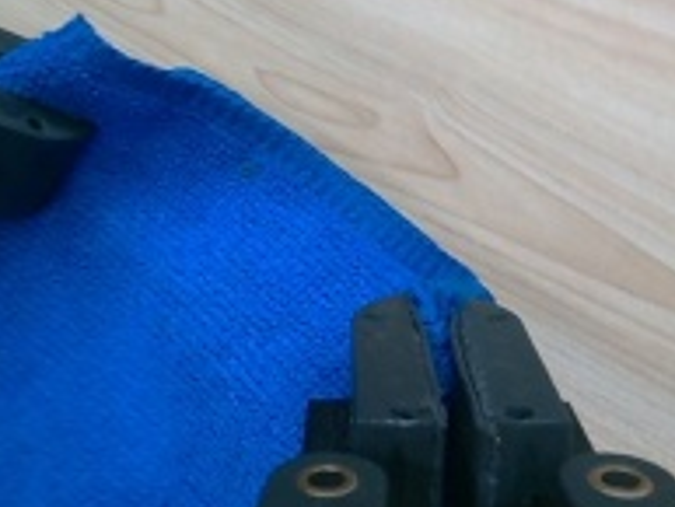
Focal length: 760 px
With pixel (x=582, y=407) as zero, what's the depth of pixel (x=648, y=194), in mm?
~27 millimetres.
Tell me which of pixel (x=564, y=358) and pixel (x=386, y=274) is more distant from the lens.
Pixel (x=564, y=358).
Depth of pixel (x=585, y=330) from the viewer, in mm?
~155 millimetres.
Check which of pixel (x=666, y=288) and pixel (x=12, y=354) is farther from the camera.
Pixel (x=666, y=288).
